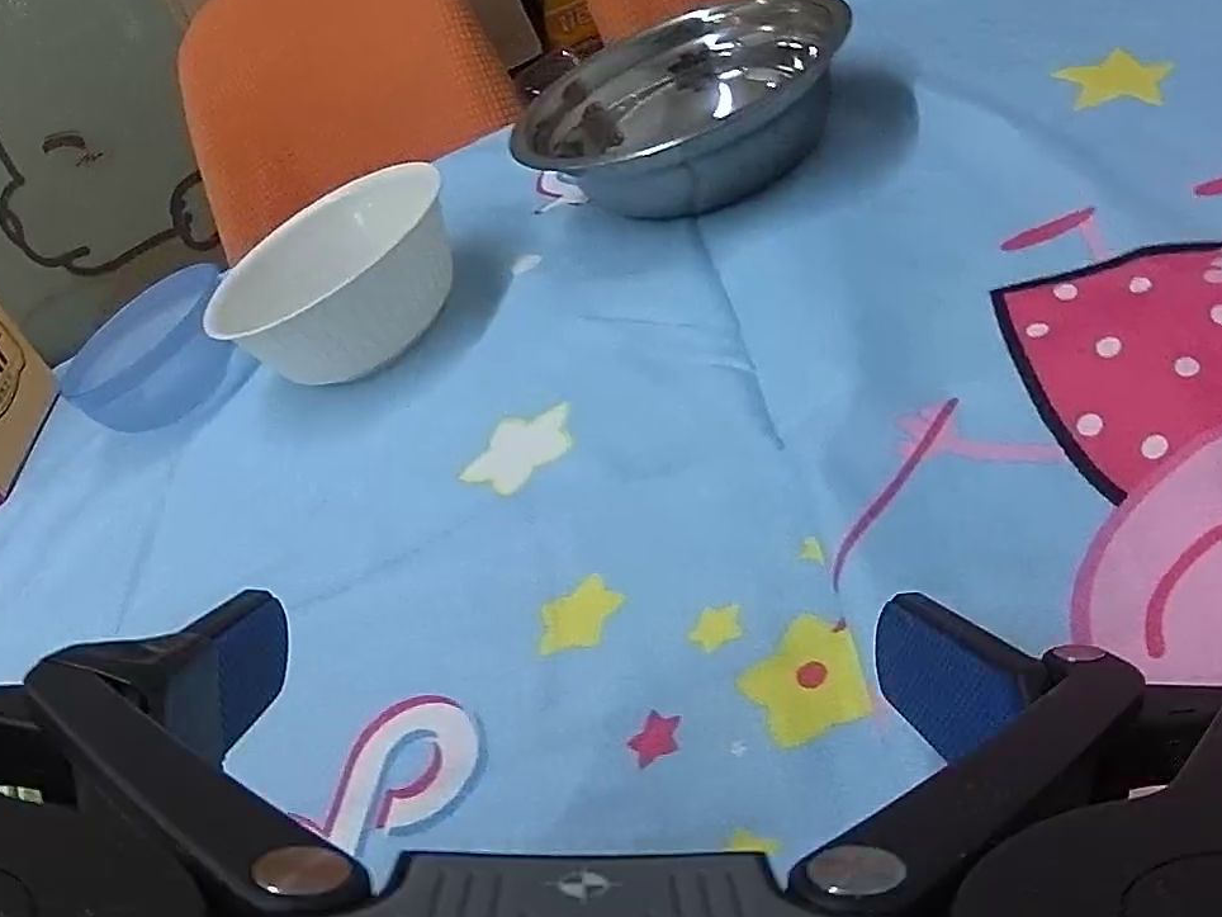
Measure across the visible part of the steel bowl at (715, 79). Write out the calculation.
Real size ~ 10.4 cm
Opposite edges: (559, 172), (835, 52)
Size in the image = sqrt((835 - 559)**2 + (172 - 52)**2) = 301 px
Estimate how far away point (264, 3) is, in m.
0.883
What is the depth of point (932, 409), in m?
0.220
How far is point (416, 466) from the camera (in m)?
0.302
